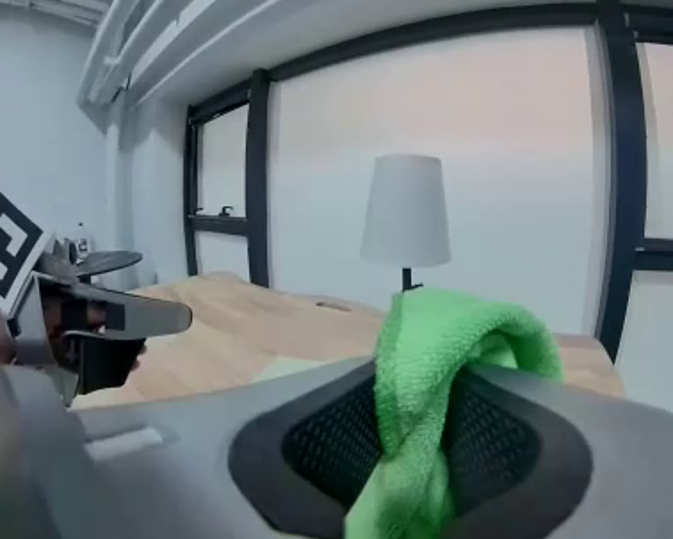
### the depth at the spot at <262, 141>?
1.428 metres

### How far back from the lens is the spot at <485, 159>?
0.769 metres

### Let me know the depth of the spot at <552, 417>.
0.048 metres

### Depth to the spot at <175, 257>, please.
2.139 metres

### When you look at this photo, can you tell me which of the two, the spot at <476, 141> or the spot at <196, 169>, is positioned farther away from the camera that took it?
the spot at <196, 169>

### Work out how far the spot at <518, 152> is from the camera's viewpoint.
0.690 metres

